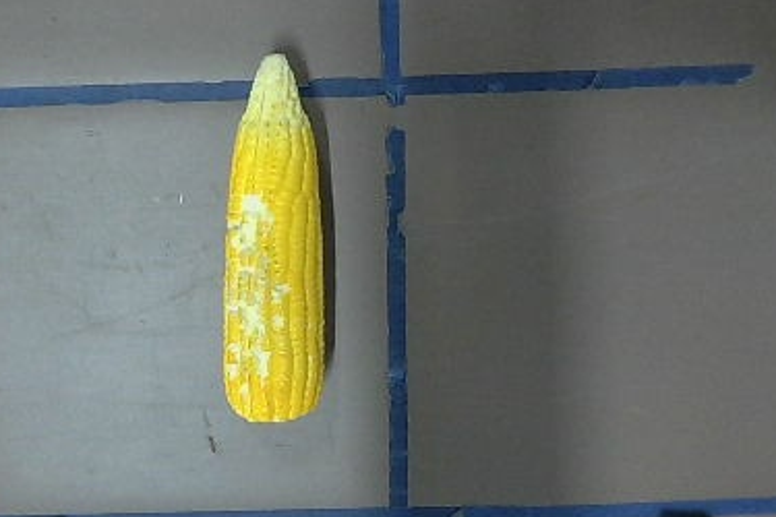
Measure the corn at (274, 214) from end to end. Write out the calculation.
Actual span ≈ 18.1 cm
Opposite edges: (274, 54), (274, 420)
Span in pixels = 420 − 54 = 366 px
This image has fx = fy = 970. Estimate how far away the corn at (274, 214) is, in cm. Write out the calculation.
Depth = focal length × actual span ÷ span in pixels = 970 × 18.1 ÷ 366 = 48.0 cm
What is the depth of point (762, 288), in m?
0.517
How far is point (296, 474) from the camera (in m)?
0.542
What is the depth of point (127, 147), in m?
0.507
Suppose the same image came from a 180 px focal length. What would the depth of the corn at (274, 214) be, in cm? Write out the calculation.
Depth = focal length × actual span ÷ span in pixels = 180 × 18.1 ÷ 366 = 8.9 cm
